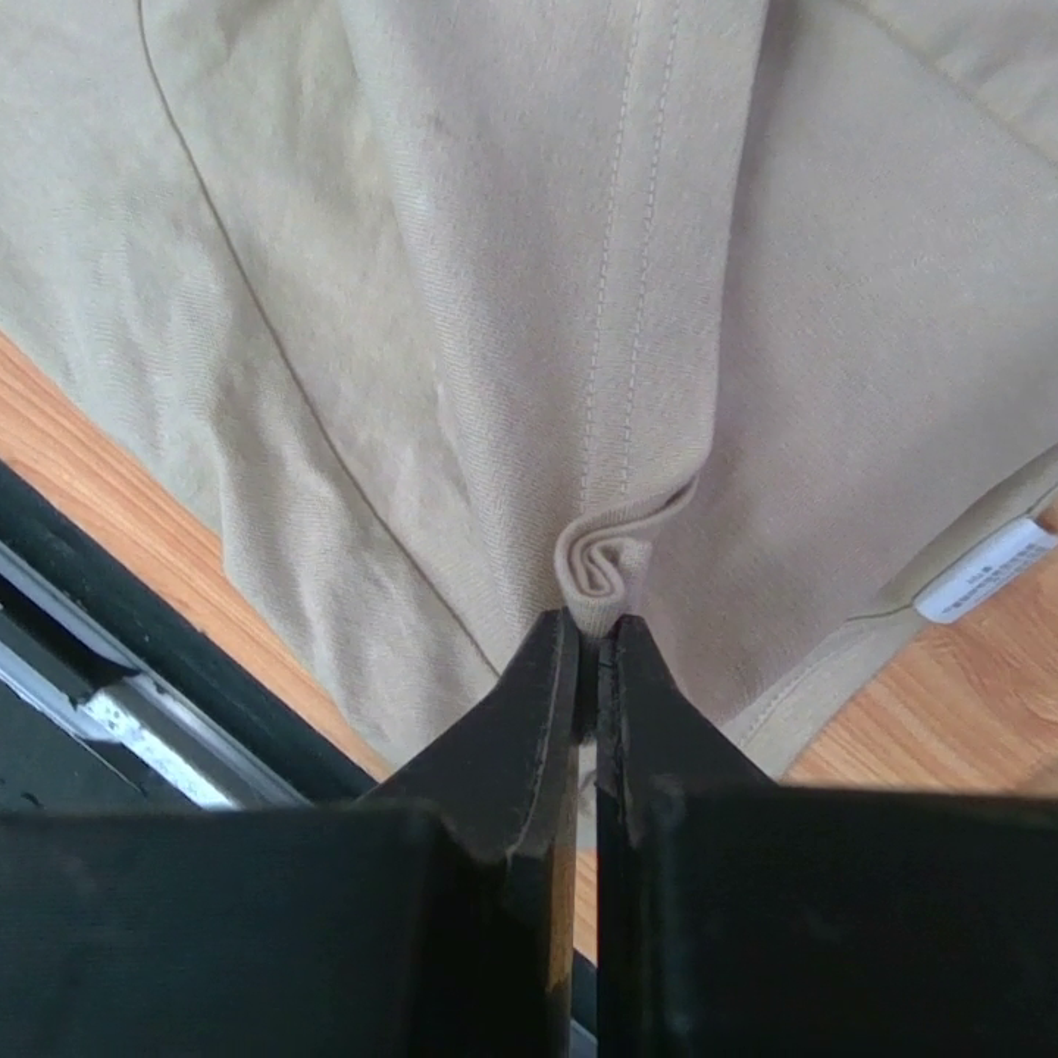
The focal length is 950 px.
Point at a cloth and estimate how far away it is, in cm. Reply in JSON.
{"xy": [894, 188], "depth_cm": 19.4}
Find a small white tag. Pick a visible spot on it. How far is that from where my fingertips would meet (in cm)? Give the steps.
Where the fingertips would meet: at (580, 635), depth ≈ 14.9 cm
Small white tag: at (1024, 541), depth ≈ 21.9 cm
Ahead = object depth - fingertip depth = 21.9 - 14.9 = 7.0 cm
Right of the fingertips ≈ 10.3 cm
Down from the fingertips ≈ -1.4 cm
Straight-line distance = √(ahead² + right² + down²) = √(7.0² + 10.3² + (-1.4)²) = 12.5 cm
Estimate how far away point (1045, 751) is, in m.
0.24
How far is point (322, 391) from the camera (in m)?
0.24
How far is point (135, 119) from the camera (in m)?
0.22
